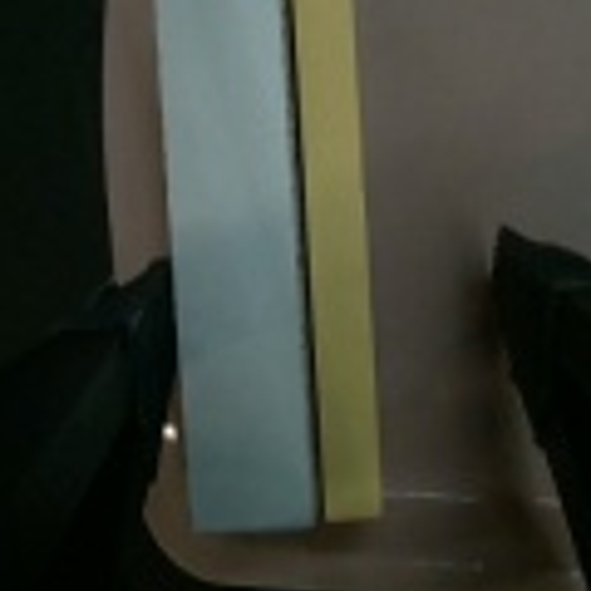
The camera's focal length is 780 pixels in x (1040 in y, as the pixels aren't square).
[INFO] foreground pick, the spot at pixel <529, 204> vs the egg sushi at <283, 248>: The egg sushi at <283, 248>.
[INFO] more remote of the spot at pixel <426, 401> and the spot at pixel <273, 450>: The spot at pixel <426, 401>.
[INFO] camera-to-spot at pixel <544, 169> distance: 0.163 meters.
